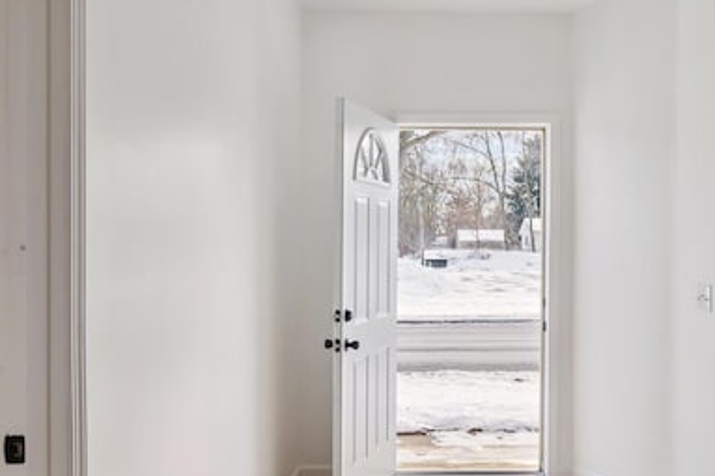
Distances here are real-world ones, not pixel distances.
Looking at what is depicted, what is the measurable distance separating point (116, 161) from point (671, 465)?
3093mm

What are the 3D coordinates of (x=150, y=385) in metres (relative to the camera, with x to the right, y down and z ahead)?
(-0.51, 0.36, 2.12)

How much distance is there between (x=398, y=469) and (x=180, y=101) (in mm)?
3017

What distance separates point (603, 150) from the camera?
427 cm

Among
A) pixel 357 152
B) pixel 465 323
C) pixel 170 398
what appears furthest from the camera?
pixel 465 323

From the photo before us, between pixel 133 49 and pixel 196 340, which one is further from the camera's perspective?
pixel 196 340

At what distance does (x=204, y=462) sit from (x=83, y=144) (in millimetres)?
1348

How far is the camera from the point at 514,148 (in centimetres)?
764

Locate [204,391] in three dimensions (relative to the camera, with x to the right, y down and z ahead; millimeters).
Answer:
(-469, 471, 2645)

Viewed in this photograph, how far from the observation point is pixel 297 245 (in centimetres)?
461

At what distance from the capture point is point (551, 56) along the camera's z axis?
4598 millimetres

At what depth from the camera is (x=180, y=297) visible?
7.76 ft

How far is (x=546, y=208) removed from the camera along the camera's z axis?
457 centimetres

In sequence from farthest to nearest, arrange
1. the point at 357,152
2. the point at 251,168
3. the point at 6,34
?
the point at 357,152 → the point at 251,168 → the point at 6,34

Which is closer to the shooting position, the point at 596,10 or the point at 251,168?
the point at 251,168

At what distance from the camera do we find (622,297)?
415cm

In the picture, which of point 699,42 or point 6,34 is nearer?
point 6,34

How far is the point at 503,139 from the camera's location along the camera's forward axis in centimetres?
759

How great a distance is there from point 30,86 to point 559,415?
3.68 metres

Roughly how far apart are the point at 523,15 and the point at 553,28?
0.19m

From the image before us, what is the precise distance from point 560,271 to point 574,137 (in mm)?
759

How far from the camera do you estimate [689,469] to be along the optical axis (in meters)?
3.62

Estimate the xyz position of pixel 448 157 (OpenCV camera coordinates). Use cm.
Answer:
(86, -75, 765)
